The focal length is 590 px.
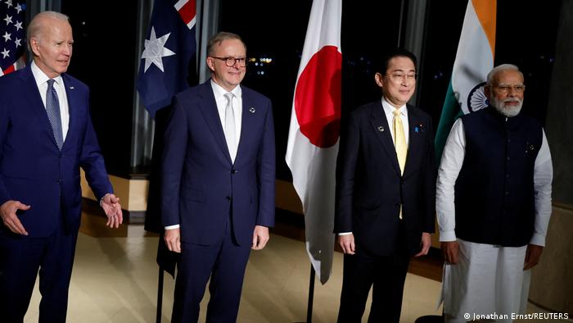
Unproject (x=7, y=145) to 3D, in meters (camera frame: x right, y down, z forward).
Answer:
(-1.10, -0.06, 2.35)

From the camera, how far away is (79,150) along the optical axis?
254cm

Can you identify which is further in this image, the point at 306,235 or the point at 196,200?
the point at 306,235

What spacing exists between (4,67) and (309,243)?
3796 millimetres

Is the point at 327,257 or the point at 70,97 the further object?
the point at 327,257

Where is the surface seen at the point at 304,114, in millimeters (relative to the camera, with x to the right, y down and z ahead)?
(99, -254, 3205)

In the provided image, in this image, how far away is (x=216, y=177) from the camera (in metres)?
2.53

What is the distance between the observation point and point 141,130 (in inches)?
267

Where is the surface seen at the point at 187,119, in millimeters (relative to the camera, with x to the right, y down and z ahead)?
(-416, -178, 2506)

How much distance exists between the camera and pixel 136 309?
12.2ft

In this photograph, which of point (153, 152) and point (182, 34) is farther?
point (182, 34)

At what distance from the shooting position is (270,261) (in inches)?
199

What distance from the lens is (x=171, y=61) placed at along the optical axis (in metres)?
3.52

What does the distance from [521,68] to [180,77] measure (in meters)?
3.37

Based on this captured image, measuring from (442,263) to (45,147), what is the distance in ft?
12.3

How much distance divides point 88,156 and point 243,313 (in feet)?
5.19

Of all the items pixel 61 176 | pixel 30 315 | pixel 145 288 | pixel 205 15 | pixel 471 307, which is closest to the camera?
pixel 61 176

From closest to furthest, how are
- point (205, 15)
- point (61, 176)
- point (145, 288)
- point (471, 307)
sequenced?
point (61, 176) → point (471, 307) → point (145, 288) → point (205, 15)

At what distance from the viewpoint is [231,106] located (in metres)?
2.59

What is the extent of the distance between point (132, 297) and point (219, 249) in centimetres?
156

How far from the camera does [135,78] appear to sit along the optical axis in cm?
684

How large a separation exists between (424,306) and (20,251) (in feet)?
9.02

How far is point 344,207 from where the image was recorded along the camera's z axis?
267 centimetres
